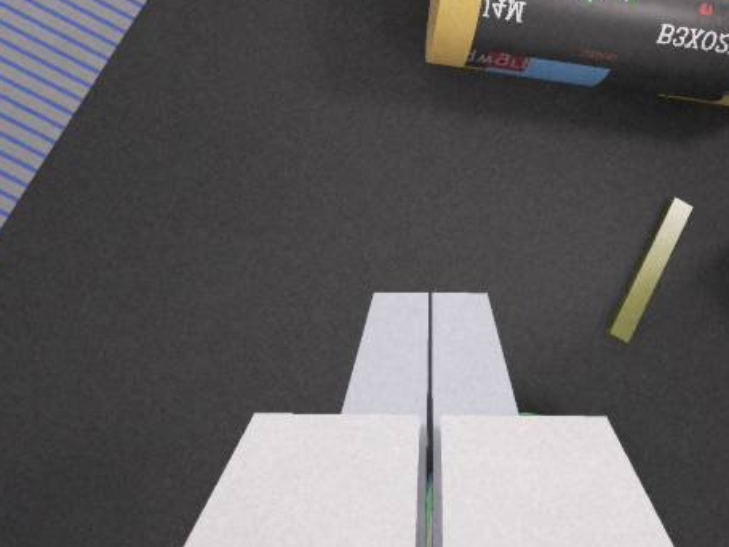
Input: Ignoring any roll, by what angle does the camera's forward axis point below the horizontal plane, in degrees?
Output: Approximately 85 degrees
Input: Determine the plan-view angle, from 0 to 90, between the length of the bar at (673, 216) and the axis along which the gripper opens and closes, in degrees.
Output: Approximately 62 degrees
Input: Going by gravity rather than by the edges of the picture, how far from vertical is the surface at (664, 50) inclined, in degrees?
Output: Approximately 36 degrees
